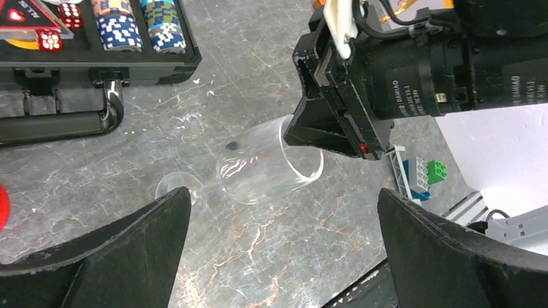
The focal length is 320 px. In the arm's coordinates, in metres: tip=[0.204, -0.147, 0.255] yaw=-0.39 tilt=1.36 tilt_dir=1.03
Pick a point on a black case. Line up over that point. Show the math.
Black case: at (9, 67)
Going straight down, the gripper lands at: (158, 255)
Offset right in the image ≈ -0.160 m
Offset up in the image ≈ 0.143 m
Image right, in the arm's axes = (cos(yaw), sin(yaw)) = (cos(-0.39), sin(-0.39)) = (0.925, -0.380)
Image up, in the arm's axes = (-sin(yaw), cos(yaw)) = (0.380, 0.925)
Move = offset right · image right + offset up · image up = -0.160 · (0.925, -0.380) + 0.143 · (0.380, 0.925) = (-0.094, 0.193) m
New position = tip + move = (0.204, -0.147) + (-0.094, 0.193) = (0.110, 0.046) m
Length of the move = √((-0.094)² + 0.193²) = 0.215 m
Already lined up (within 0.02 m)? 0.215 ≥ 0.02, so no
